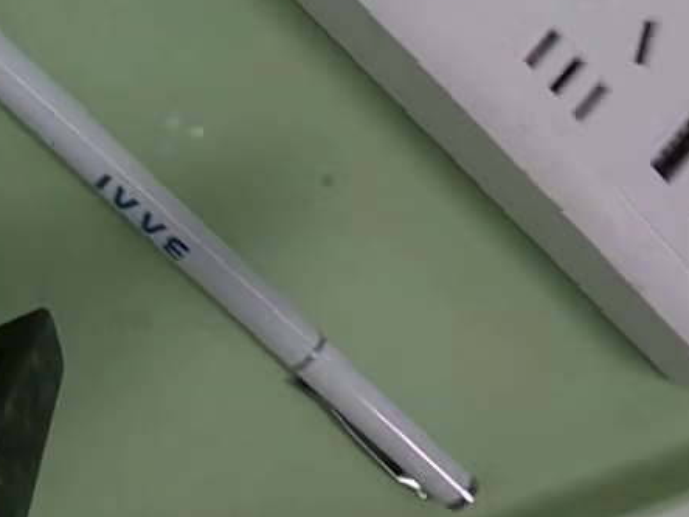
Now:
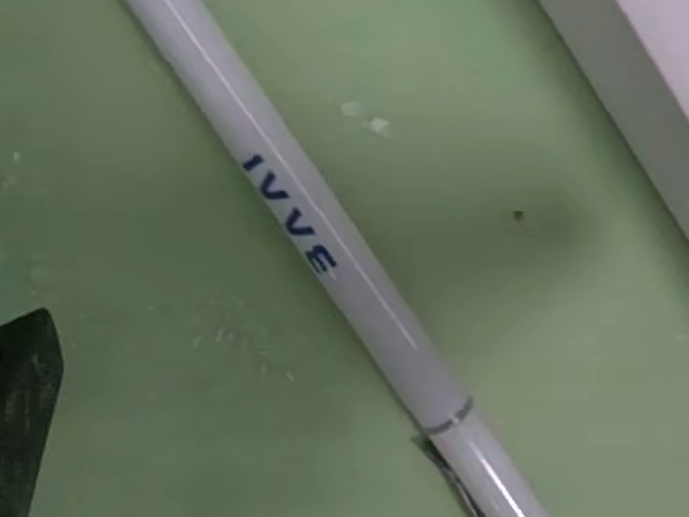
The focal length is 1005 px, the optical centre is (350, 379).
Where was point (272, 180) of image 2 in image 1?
[122, 193]
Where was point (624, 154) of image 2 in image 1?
[398, 114]
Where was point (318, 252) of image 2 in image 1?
[173, 243]
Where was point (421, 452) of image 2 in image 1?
[294, 389]
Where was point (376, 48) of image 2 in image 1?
[181, 69]
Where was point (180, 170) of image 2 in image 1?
[43, 199]
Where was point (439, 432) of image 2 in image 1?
[304, 367]
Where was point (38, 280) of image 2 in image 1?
out of view
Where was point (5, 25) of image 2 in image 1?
out of view
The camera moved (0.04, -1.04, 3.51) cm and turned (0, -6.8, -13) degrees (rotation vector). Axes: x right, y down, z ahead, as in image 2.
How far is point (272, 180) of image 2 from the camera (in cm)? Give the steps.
Same point in image 1: (122, 193)
Lens distortion: small
With the camera's turn undone = (122, 193) rotated by (0, 6.8, 13) degrees = (290, 164)
Disparity in x = 290 - 272 = 18 px
Pixels from centre = 290 - 350 = -60 px
Depth = (focal length * move right - pixels from centre * move ahead) / disparity = (1005 * 0.04 - (-60) * 3.51) / 18 = (40.2 - (-210.6)) / 18 = 250.8 / 18 = 13.9 cm
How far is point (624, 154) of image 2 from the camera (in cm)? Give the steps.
Same point in image 1: (398, 114)
Lens distortion: small
With the camera's turn undone = (398, 114) rotated by (0, 6.8, 13) degrees = (578, 141)
Disparity in x = 578 - 624 = -46 px
Pixels from centre = 578 - 350 = 228 px
Depth = (focal length * move right - pixels from centre * move ahead) / disparity = (1005 * 0.04 - 228 * 3.51) / (-46) = (40.2 - 800.28) / (-46) = -760.08 / (-46) = 16.5 cm
